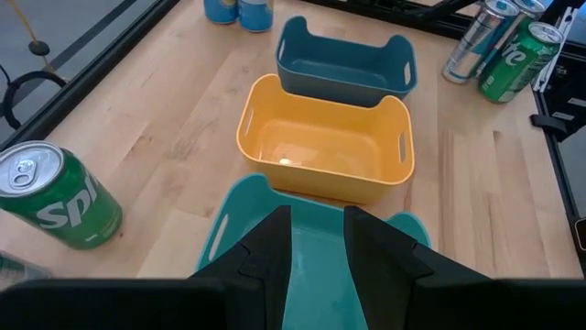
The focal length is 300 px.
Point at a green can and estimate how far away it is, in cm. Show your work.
Location: (55, 196)
Edges: (39, 228), (77, 158)
Apparent size = sqrt((77 - 39)^2 + (228 - 158)^2) = 80 px
True size: about 6.9 cm
Distance from the camera = focal length * true size / apparent size = 300 * 6.9 / 80 = 25.9 cm
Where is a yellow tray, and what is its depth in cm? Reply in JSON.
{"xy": [325, 148], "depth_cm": 44.3}
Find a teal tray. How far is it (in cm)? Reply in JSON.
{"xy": [311, 257], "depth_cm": 35.1}
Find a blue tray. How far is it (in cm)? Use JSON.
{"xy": [347, 66], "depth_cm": 53.5}
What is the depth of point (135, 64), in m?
0.50
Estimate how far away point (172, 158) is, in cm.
40.7
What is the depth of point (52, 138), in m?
0.40
